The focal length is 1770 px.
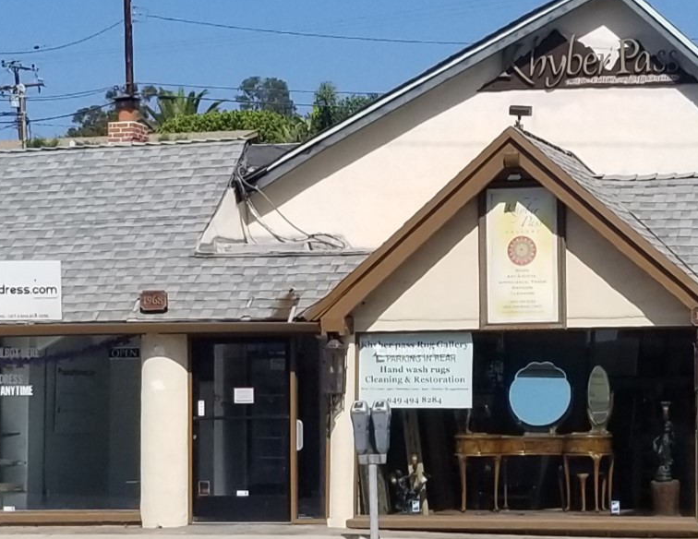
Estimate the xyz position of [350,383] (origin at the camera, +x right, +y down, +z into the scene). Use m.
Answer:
(0.02, 1.35, 21.11)

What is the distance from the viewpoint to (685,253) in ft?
67.6

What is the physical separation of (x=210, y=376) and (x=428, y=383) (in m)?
3.00

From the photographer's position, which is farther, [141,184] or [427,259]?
[141,184]

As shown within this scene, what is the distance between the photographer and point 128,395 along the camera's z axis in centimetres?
2243

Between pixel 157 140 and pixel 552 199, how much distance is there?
36.2 ft

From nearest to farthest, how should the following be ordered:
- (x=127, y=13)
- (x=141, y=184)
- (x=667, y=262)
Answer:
(x=667, y=262), (x=141, y=184), (x=127, y=13)

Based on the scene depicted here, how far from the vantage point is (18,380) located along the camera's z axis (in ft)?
74.9

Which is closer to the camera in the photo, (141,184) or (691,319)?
(691,319)

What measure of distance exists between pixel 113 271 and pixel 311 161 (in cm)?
588

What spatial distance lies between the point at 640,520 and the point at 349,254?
5.18 meters

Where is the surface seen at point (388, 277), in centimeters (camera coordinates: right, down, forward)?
(46, 9, 2075)

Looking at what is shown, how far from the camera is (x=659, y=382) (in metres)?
20.0

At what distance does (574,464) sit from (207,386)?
4.77 meters

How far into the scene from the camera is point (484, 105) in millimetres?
28159

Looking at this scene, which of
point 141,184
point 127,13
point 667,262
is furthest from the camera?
point 127,13

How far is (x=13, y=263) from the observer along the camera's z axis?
23.1 metres

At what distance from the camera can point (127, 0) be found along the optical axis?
54.7 metres

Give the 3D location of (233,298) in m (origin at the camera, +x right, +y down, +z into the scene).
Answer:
(-1.41, 0.36, 21.91)

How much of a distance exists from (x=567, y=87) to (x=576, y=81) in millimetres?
185

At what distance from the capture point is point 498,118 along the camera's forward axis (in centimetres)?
2803

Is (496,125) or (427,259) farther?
(496,125)

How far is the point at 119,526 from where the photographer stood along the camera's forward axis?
72.9 feet
